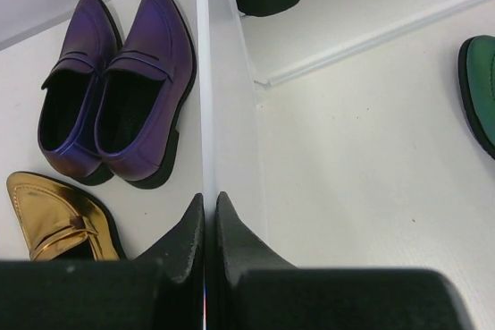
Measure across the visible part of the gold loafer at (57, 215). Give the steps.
Real size ≈ 12.4 cm
Endpoints: (17, 215), (111, 215)
Size in pixels = 111 − 17 = 94 px
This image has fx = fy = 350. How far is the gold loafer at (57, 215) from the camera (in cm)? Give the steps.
Depth = focal length × real size ÷ size in pixels = 350 × 12.4 ÷ 94 = 46.2 cm
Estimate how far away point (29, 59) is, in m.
0.601
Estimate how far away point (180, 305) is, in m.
0.047
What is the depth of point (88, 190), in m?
0.498
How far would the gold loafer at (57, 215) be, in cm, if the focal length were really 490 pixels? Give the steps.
Depth = focal length × real size ÷ size in pixels = 490 × 12.4 ÷ 94 = 64.6 cm
